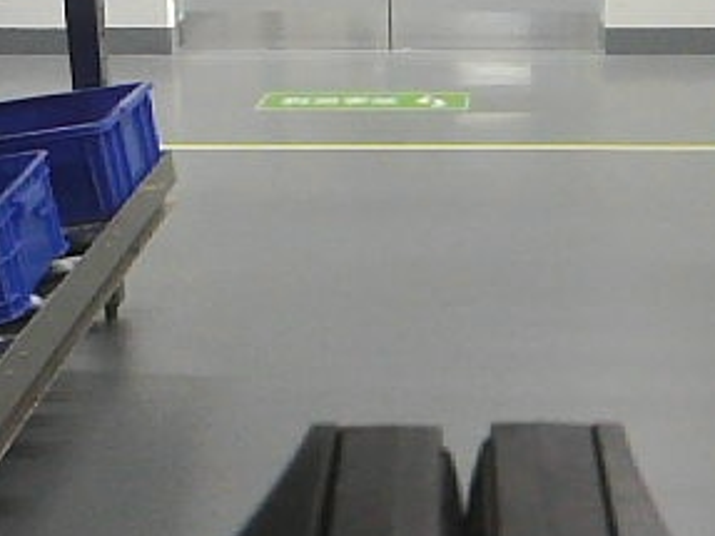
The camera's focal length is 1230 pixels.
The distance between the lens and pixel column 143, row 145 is 225 cm.
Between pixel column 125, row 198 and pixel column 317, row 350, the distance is 49 cm.
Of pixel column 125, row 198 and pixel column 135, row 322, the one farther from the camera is pixel column 135, row 322.
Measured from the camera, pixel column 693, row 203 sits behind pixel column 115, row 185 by 103 cm.
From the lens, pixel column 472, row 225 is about 300 cm away.
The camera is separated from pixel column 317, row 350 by 236 cm.
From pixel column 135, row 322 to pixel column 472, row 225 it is 90 cm.
